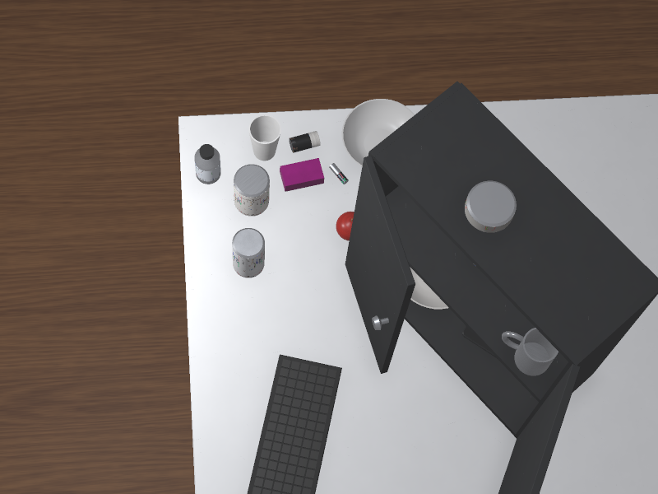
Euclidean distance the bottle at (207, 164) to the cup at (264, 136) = 0.5 ft
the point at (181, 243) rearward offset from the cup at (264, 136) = 2.8 ft
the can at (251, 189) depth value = 9.5 ft
